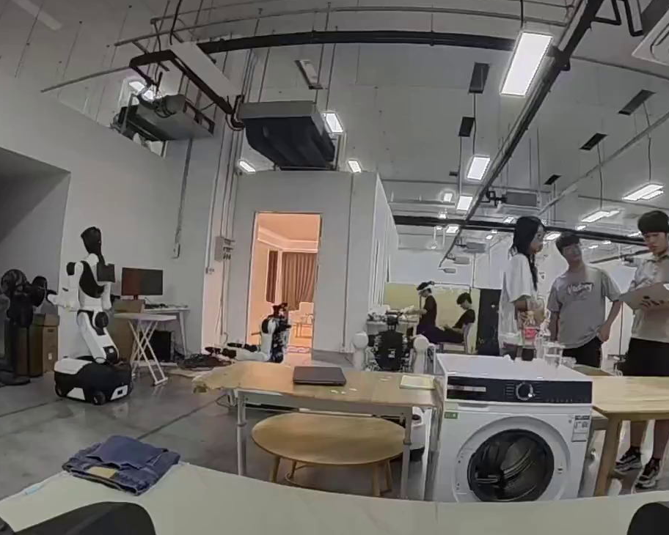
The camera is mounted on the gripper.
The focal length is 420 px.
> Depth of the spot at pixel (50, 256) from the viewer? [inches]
169.9 in.
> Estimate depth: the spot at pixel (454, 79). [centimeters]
709.4 cm.
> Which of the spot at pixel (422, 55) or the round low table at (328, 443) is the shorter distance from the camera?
The round low table at (328, 443).
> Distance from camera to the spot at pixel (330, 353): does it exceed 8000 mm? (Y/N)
N.
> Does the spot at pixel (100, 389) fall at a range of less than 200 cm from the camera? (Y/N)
N.
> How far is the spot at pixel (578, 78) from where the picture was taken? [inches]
239.8 in.
